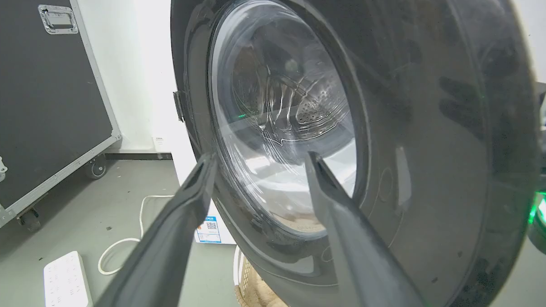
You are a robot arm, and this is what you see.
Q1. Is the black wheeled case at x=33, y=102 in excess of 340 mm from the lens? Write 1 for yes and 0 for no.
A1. 1

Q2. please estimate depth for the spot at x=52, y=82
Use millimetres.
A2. 790 mm

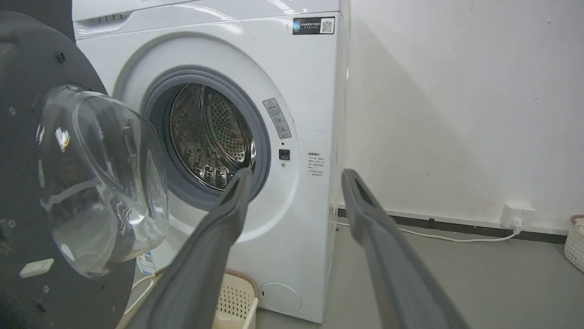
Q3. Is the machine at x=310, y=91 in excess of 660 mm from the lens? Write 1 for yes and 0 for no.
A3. 0

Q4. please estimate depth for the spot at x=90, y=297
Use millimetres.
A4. 327 mm

